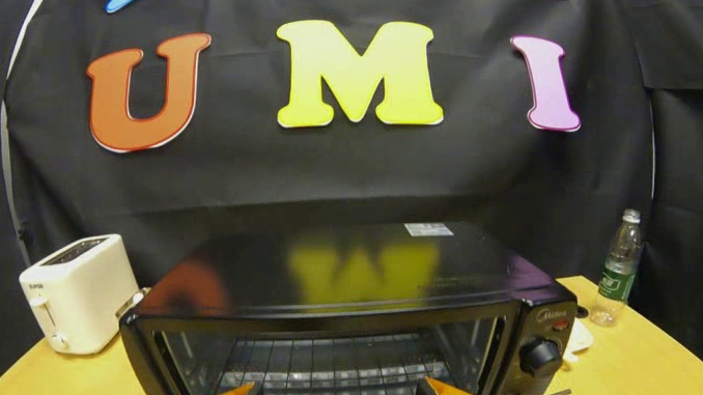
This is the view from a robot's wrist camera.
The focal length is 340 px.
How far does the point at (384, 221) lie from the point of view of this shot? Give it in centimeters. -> 62.0 cm
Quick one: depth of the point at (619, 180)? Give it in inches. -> 25.4 in
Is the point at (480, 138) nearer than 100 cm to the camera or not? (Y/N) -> Y
